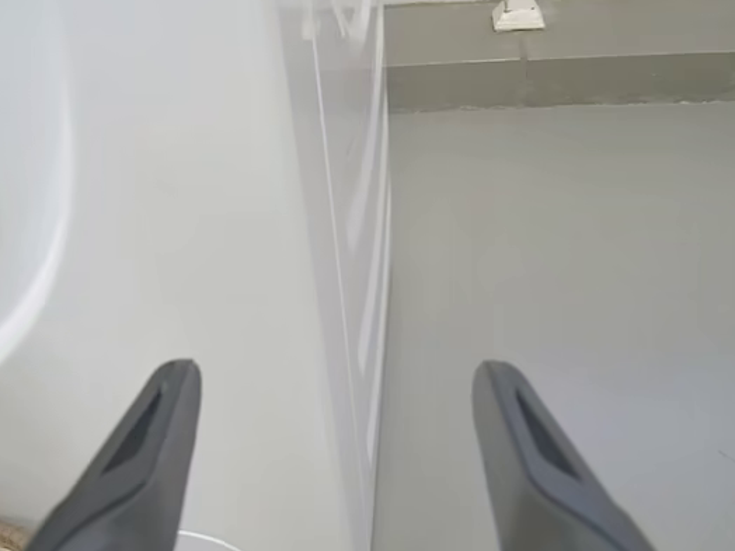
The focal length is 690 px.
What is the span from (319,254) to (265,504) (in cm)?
16.0

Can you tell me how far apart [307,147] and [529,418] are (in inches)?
6.08

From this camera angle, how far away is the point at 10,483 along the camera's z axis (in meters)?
0.35

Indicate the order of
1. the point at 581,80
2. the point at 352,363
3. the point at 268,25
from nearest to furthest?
the point at 268,25
the point at 352,363
the point at 581,80

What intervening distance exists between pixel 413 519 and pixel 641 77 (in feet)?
2.26

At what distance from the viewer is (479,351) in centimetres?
63.1

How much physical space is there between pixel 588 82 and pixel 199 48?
0.83 metres

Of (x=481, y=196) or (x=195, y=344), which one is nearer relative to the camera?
(x=195, y=344)

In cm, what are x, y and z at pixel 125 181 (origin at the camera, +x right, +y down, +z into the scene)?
(-8.0, -3.1, 22.3)

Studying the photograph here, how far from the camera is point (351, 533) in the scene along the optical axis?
0.36 metres

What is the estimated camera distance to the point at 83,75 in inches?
7.84

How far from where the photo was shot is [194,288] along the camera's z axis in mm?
252

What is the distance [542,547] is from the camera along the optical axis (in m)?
0.08

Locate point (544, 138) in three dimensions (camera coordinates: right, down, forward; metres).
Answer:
(0.235, -0.179, 0.918)

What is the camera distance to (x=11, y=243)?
0.27m

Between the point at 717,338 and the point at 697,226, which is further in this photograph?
the point at 697,226

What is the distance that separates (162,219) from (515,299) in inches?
19.60

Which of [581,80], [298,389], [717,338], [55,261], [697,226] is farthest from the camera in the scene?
[581,80]

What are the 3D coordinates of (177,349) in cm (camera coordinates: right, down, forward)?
(-7.7, 3.1, 27.4)

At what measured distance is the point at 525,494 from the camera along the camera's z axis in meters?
0.08

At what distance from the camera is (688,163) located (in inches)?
33.14

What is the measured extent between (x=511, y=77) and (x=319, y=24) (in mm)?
747

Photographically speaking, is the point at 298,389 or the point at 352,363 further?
the point at 352,363
